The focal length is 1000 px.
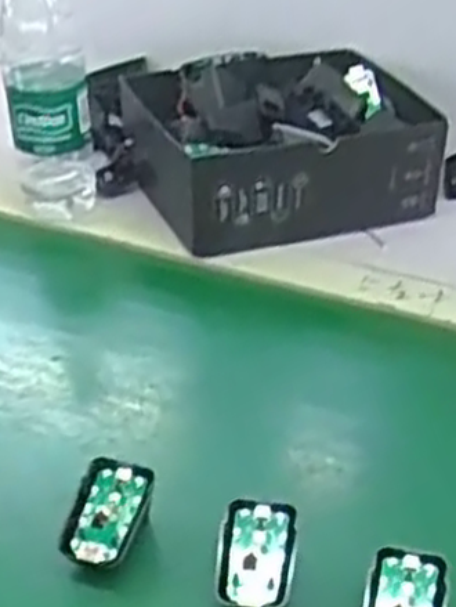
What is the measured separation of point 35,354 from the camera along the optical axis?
2.518 feet

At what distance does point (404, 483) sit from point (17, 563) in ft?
0.861

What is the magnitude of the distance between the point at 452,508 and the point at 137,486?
0.211m

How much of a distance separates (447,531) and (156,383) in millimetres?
238

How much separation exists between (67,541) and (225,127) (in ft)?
1.455

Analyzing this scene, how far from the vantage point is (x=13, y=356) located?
0.762 m

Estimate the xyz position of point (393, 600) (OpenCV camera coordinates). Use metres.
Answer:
(0.093, 0.166, 0.541)

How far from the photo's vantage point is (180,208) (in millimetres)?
877

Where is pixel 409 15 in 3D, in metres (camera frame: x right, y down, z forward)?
(0.179, -0.275, 1.037)

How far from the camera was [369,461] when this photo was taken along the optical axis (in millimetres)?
690

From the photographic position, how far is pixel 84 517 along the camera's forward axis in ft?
1.982

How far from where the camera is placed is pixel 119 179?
0.979 metres

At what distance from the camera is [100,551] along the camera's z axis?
0.584 metres

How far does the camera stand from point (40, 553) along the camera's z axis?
0.608 m

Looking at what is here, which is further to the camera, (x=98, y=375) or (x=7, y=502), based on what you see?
(x=98, y=375)

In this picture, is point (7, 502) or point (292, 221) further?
point (292, 221)

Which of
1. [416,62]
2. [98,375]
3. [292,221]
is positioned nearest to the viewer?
[98,375]

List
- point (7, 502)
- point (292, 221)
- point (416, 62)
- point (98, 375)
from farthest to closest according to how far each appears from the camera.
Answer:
point (416, 62), point (292, 221), point (98, 375), point (7, 502)

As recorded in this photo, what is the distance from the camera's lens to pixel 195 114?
913mm

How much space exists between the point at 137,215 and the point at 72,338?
188mm

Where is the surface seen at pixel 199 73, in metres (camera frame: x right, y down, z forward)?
(-0.024, -0.196, 0.928)

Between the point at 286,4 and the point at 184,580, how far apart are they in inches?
29.06

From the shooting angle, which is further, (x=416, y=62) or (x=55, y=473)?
(x=416, y=62)
